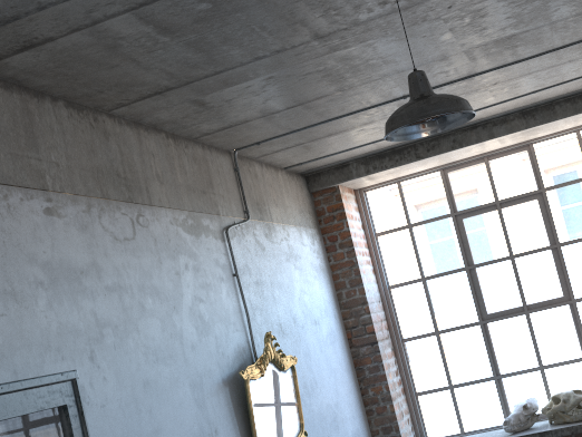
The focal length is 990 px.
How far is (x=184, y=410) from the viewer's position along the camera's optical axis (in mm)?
6152

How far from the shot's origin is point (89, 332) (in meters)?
5.30

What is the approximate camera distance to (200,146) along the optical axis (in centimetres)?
768

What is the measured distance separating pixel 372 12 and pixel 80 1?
185 centimetres

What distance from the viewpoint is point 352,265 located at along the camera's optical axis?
33.8ft

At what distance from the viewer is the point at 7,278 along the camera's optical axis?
470cm

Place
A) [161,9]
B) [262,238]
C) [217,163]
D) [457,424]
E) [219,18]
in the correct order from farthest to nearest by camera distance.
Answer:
1. [457,424]
2. [262,238]
3. [217,163]
4. [219,18]
5. [161,9]

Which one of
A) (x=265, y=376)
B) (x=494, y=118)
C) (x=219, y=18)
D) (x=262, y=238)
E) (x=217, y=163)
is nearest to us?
(x=219, y=18)

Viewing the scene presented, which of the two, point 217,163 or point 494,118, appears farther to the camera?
point 494,118

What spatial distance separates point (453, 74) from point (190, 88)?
232 centimetres

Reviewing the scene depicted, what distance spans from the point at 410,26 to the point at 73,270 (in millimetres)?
2505

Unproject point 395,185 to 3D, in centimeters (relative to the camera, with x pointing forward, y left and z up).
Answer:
(1100, -115, 36)

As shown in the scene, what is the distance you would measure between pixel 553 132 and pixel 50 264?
666 centimetres

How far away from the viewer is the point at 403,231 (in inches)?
431

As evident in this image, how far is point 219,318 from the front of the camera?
710 centimetres

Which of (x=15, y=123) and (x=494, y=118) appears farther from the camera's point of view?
(x=494, y=118)

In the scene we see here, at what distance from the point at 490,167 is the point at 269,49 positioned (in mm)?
5389

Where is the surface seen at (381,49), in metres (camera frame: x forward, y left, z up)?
(6.41, -0.58, 1.08)

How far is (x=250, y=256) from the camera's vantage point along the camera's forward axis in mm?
8096

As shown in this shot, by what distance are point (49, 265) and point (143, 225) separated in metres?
1.27

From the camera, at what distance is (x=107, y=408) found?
5.26 m

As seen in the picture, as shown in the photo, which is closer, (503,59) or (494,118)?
(503,59)

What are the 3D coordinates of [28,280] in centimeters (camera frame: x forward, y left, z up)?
(487, 131, -31)
